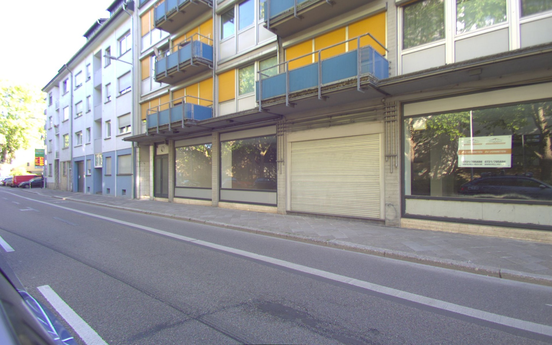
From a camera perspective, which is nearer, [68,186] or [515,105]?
[515,105]

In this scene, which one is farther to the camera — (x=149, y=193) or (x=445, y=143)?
(x=149, y=193)

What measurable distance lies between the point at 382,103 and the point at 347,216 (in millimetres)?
3407

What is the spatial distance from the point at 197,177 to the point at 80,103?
18.7m

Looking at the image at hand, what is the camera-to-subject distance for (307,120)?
9893 millimetres

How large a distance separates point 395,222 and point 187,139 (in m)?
10.9

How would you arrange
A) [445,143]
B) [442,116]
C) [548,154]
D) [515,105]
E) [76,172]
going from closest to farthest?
[515,105], [442,116], [445,143], [548,154], [76,172]

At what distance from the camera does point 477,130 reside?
12525mm

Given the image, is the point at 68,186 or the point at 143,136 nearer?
the point at 143,136

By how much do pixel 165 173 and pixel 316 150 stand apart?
33.4 ft

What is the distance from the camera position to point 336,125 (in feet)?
30.0

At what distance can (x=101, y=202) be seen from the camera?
58.7 ft

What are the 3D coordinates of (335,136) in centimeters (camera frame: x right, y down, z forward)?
(202, -108, 918)

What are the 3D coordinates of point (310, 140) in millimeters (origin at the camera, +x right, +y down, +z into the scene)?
(1346, -1031, 9819)

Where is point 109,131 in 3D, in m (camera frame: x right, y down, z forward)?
(-12.23, -2.93, 21.67)

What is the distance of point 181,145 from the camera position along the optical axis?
15.3 m

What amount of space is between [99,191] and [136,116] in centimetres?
1024

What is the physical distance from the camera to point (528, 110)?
6888 mm

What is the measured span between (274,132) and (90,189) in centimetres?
2158

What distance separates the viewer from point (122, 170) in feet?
67.7

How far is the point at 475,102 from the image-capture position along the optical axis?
22.1 feet

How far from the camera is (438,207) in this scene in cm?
726

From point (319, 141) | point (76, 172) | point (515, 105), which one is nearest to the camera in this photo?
point (515, 105)
